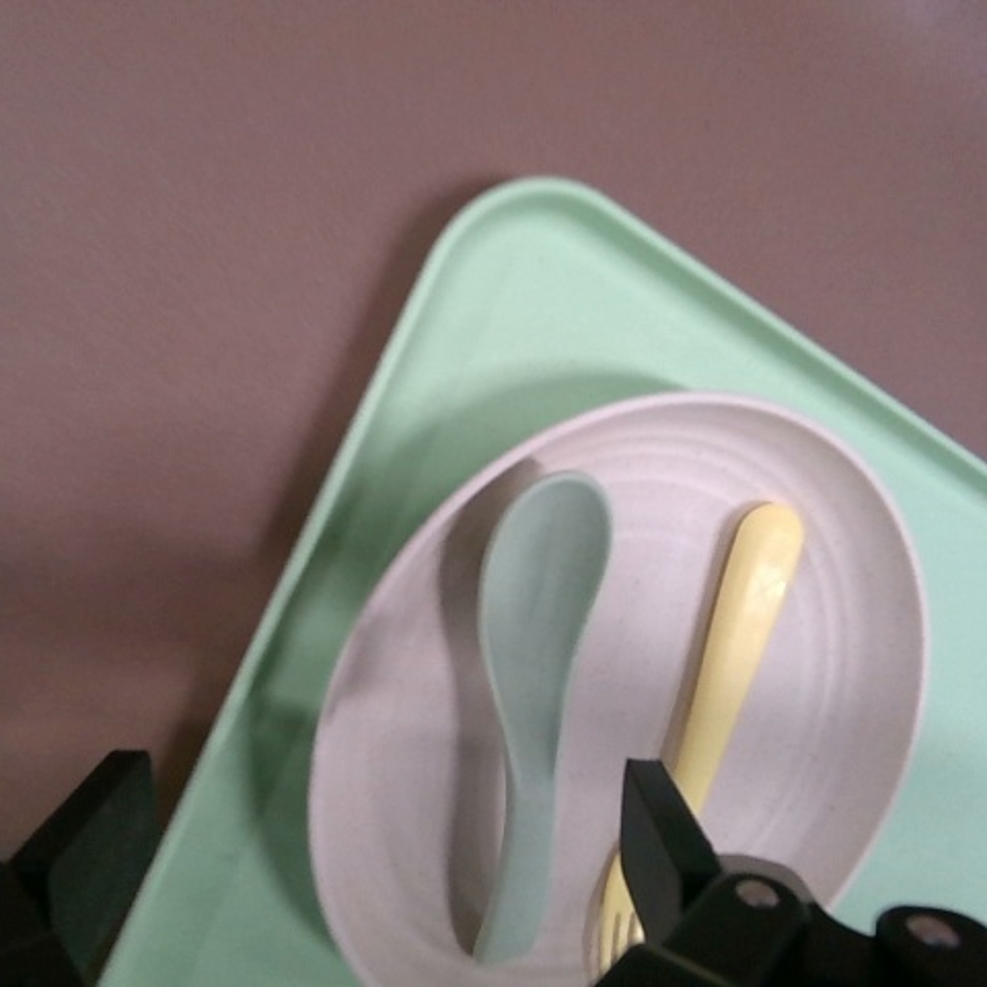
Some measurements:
sideways and vertical correction to aim the gripper at the fork at pixel (768, 543)?
right: 10.7 cm, then up: 4.4 cm
Would the tool's pointing direction hit within 5 cm of the tray at pixel (552, 309)? (Y/N)
N
quick check: the spoon at pixel (547, 550) left or right of the tool tip
right
on the wrist cam picture how far up or down is the spoon at pixel (547, 550) from where the fingers aim
up: 4.6 cm
Teleop check — nudging the hand 2.4 cm forward, would it still be short of the spoon at pixel (547, 550)? (Y/N)
Y
Distance from the end of the fingers to the plate at pixel (406, 782), please.
approximately 5.3 cm
